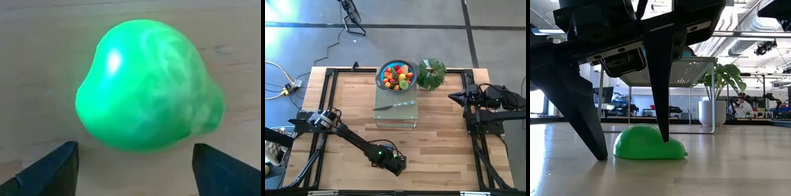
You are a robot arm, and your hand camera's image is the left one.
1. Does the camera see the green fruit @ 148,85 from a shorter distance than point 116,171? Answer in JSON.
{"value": true}
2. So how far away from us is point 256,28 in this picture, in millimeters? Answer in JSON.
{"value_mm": 114}
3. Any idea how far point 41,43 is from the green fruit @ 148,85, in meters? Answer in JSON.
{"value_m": 0.037}
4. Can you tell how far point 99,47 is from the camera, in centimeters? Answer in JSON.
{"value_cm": 9.0}
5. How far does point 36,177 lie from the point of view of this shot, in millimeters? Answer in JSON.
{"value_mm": 71}
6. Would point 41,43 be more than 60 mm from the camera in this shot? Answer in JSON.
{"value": true}
